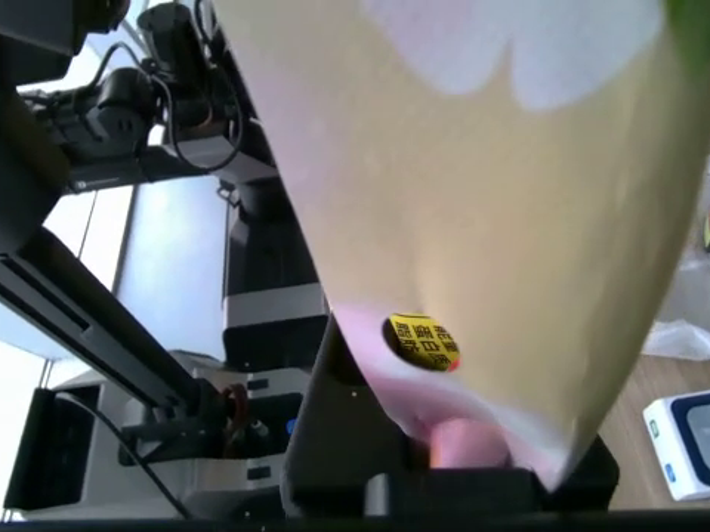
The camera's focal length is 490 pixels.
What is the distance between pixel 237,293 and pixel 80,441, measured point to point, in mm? My estimate is 261 mm.
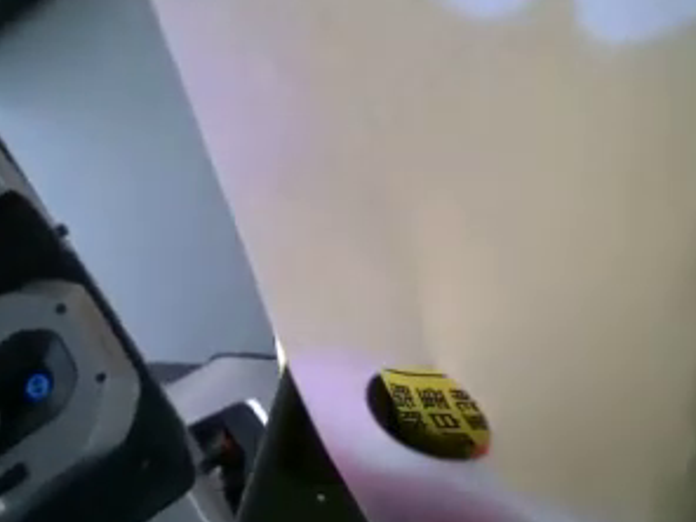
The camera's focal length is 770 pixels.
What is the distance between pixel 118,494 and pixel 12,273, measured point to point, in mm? My estimate is 188 mm.
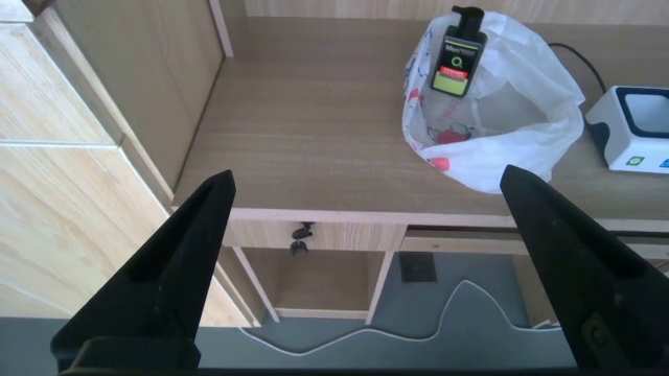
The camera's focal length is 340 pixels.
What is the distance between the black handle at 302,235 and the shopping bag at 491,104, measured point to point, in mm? My estimate is 361 mm.
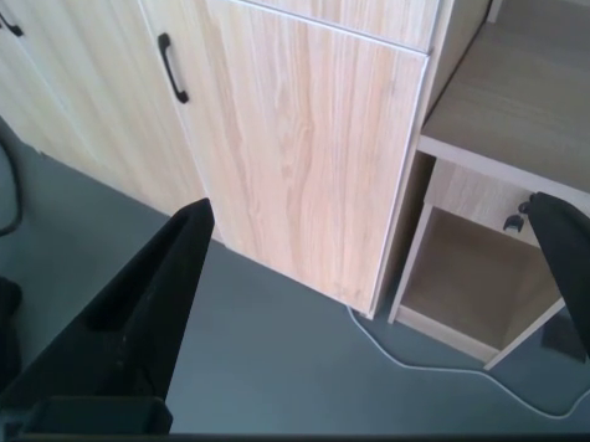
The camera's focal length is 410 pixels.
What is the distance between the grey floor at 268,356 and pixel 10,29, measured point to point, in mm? My estimate is 890 mm.
